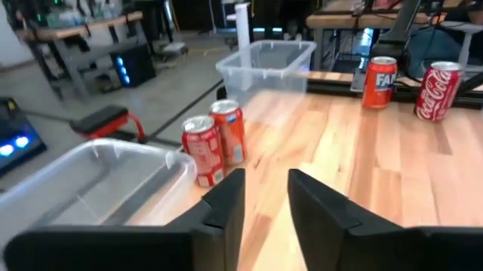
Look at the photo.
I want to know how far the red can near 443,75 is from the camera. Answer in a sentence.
That's 0.497 metres.
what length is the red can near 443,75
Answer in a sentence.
I'd say 0.127 metres.
